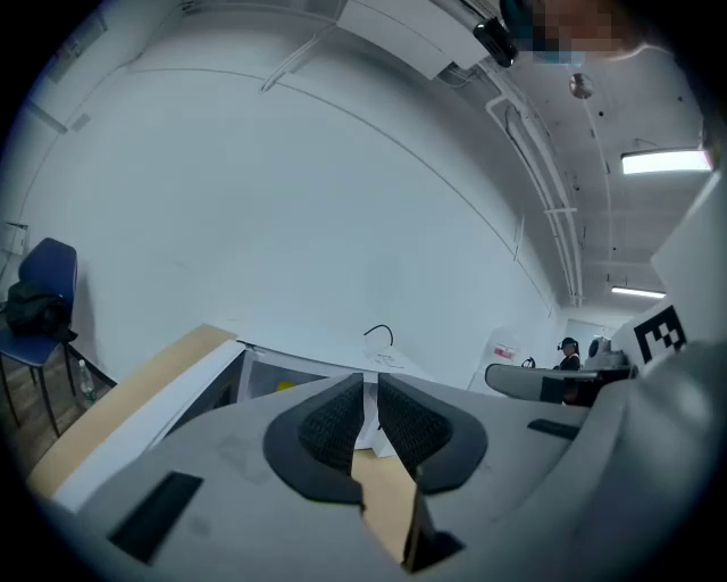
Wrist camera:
distance from camera to point (x=282, y=354): 23.8 centimetres
distance from camera to point (x=383, y=152): 82.0 centimetres
distance from camera to point (x=291, y=215): 68.3 centimetres
